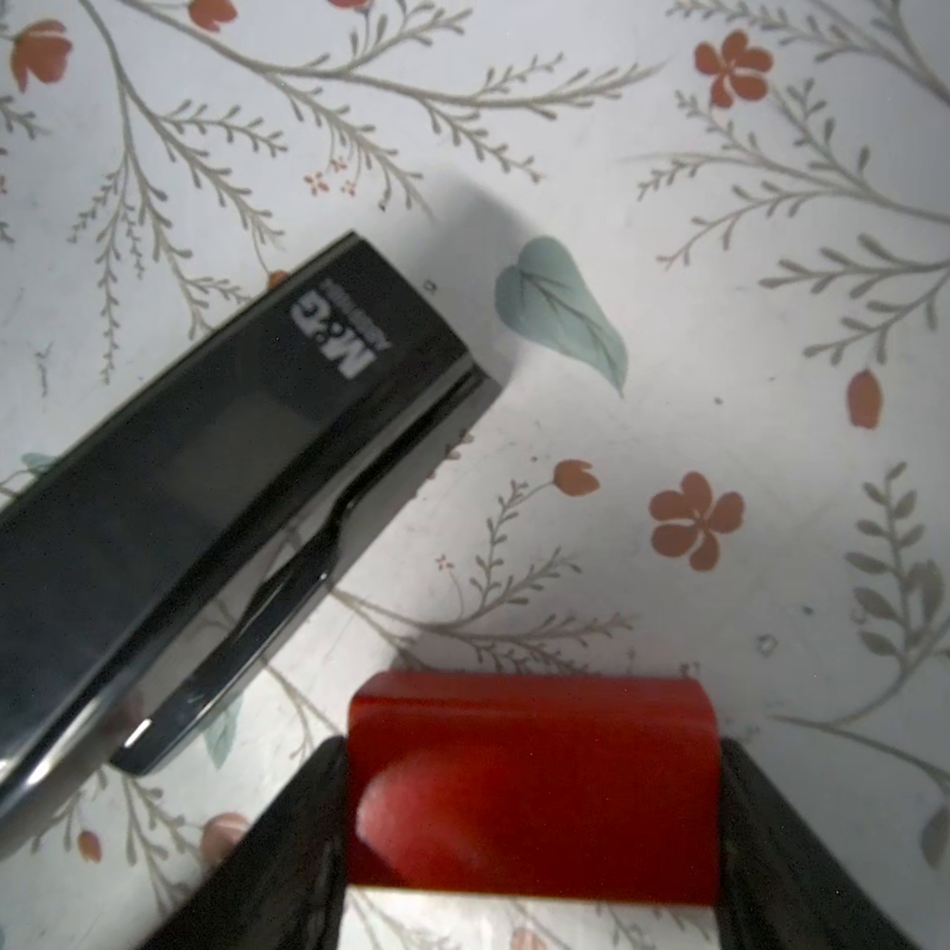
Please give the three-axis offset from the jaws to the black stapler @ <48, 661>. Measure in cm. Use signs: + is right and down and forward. -5.9, -4.0, -1.6
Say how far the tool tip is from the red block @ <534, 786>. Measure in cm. 1.1
